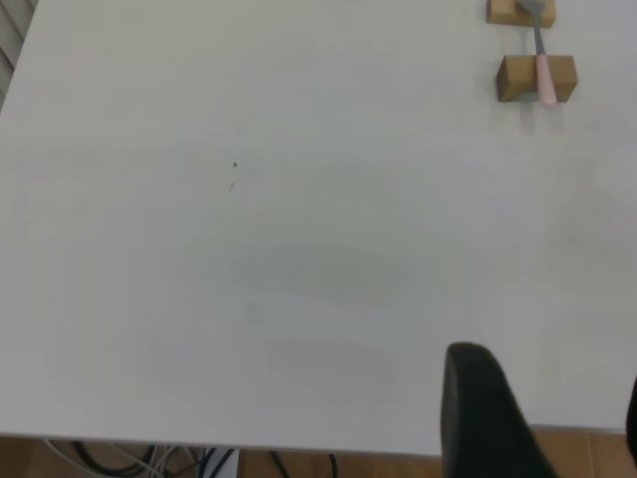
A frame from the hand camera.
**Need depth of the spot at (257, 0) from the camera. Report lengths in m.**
0.633 m

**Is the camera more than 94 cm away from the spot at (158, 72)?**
Nope

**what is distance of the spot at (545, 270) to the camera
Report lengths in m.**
0.504 m

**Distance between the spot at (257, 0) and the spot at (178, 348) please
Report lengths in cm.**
35.6 cm

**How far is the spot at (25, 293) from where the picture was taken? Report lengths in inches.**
19.6 in

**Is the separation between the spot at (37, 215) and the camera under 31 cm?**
Nope

